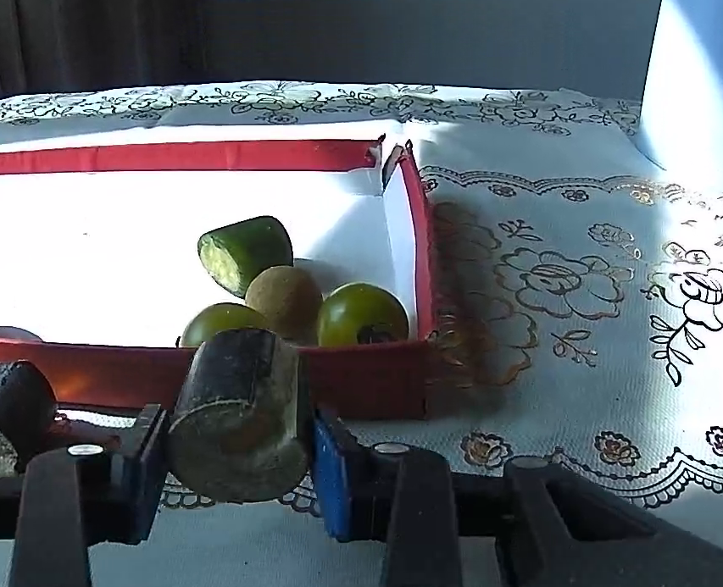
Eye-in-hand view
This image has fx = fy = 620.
How far from the camera would you say the spot at <369, 379> is? Tell me briefly.
Answer:
21.3 centimetres.
Is the spot at <214, 283> in front of the spot at <619, 76>, as seen from the camera? Yes or no?
Answer:
yes
Am I right that the spot at <619, 355> is closer to the camera than the spot at <525, 258>, or not? Yes or no?
Answer:
yes
In three-dimensional space, how far apart are the spot at <369, 379> and the spot at <214, 283>? Tell me briefly.
Answer:
Approximately 11.4 centimetres.
Camera distance of the spot at <180, 457>? Tell me briefly.
Answer:
Estimated at 11.4 centimetres.
